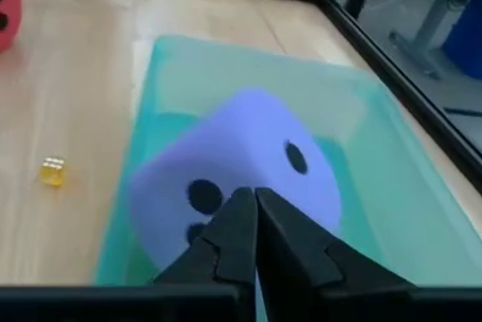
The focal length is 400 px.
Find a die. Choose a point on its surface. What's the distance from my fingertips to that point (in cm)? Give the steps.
Where the fingertips would meet: at (251, 205), depth ~ 10.9 cm
Die: at (242, 164), depth ~ 16.3 cm
Ahead = object depth - fingertip depth = 16.3 - 10.9 = 5.4 cm
Right of the fingertips ~ 0.2 cm
Down from the fingertips ~ -0.8 cm
Total distance = sqrt(ahead**2 + right**2 + down**2) = sqrt(5.4**2 + 0.2**2 + (-0.8)**2) = 5.5 cm
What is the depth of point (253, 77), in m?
0.338
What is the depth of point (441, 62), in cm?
298.1
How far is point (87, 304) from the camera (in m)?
0.036
